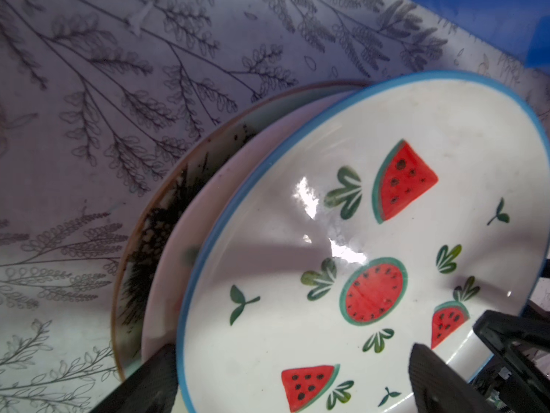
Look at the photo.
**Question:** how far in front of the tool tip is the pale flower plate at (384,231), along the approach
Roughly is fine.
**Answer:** 2 inches.

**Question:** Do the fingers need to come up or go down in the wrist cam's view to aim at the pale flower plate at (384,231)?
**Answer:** Up.

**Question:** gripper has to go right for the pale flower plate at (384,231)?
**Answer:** Yes.

